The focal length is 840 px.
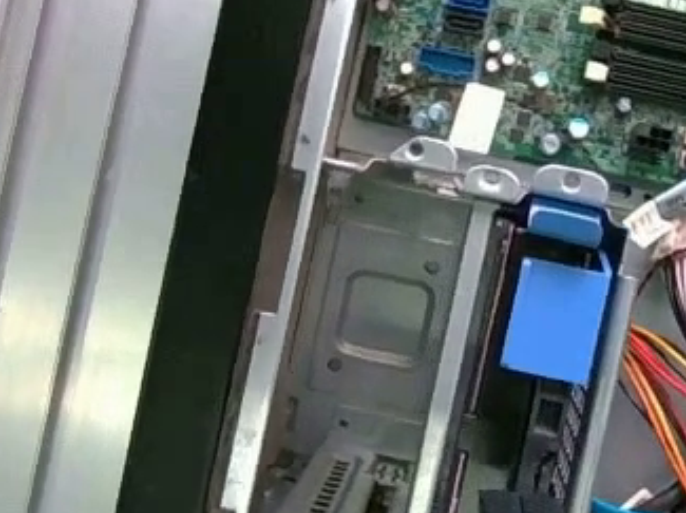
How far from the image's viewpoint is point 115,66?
1.195ft

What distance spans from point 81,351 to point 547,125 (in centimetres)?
21.7

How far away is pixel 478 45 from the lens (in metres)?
0.32

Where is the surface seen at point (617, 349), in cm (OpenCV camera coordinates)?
(6.6, 2.2, 19.5)

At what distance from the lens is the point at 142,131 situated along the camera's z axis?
1.196ft

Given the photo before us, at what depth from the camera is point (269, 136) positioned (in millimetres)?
178

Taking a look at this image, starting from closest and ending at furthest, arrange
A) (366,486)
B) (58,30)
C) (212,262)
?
(212,262), (366,486), (58,30)

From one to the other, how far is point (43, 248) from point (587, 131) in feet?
0.76

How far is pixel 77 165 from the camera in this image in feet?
1.21

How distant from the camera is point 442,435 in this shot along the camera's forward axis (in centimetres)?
19.6

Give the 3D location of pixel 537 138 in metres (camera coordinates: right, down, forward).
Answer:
(0.076, -0.046, 0.319)

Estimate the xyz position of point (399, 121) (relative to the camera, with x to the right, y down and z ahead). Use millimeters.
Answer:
(23, -53, 325)

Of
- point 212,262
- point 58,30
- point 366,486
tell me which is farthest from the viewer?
point 58,30

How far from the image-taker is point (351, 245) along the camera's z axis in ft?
1.14

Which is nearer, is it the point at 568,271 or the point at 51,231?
the point at 568,271

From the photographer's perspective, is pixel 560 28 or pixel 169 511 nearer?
pixel 169 511

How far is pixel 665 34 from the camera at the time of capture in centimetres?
30.2

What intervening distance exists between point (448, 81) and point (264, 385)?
0.17 meters

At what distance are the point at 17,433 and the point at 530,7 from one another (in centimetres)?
27.9

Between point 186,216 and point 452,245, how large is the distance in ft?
0.58

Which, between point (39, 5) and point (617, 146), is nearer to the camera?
point (617, 146)

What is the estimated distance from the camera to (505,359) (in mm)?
188

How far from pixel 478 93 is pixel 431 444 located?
12.3 cm
